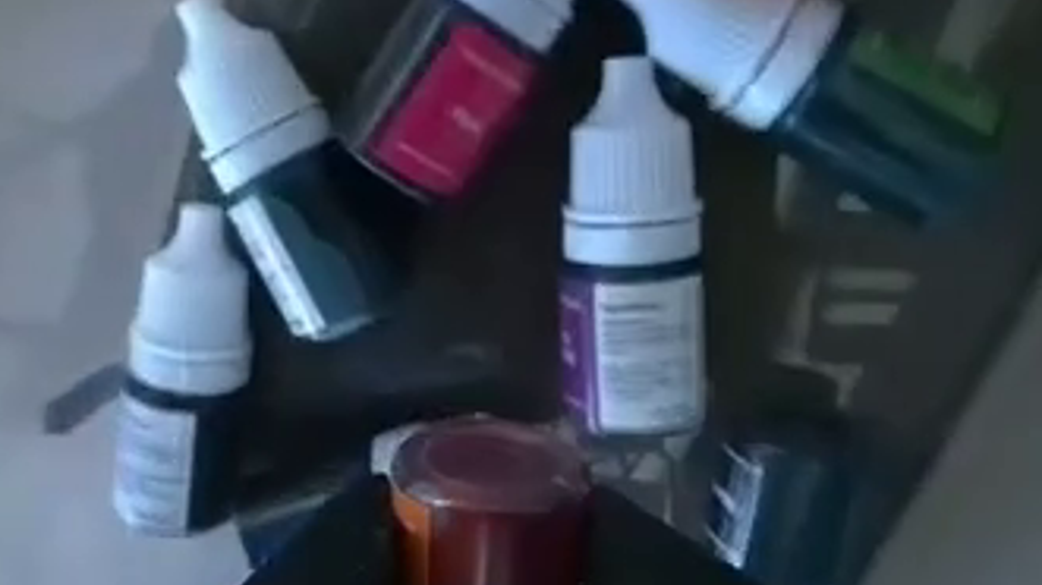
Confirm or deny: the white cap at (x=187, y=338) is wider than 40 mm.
no

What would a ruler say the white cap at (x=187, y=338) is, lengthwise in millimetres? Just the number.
27

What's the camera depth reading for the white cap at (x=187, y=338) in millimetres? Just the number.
148

